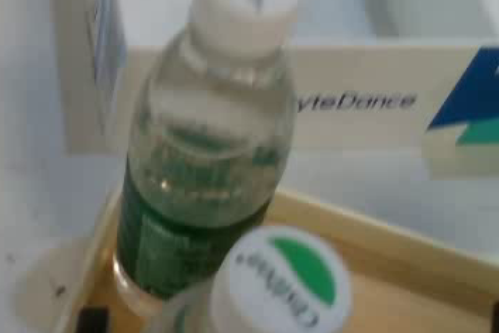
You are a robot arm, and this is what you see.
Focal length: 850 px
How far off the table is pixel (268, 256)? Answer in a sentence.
Its height is 19.2 centimetres.
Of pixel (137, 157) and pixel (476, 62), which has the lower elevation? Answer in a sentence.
It's pixel (476, 62).
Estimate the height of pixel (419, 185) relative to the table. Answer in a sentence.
Its height is 0.0 centimetres.
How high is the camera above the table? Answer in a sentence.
It's 36.3 centimetres up.
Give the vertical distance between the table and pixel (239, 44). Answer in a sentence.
It's 18.2 centimetres up.
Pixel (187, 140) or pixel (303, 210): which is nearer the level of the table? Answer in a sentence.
Pixel (303, 210) is lower.
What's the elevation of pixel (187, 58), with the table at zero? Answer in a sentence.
It's 16.7 centimetres up.
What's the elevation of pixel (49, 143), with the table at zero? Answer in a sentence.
It's 0.0 centimetres up.
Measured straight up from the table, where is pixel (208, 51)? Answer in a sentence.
Its height is 17.5 centimetres.
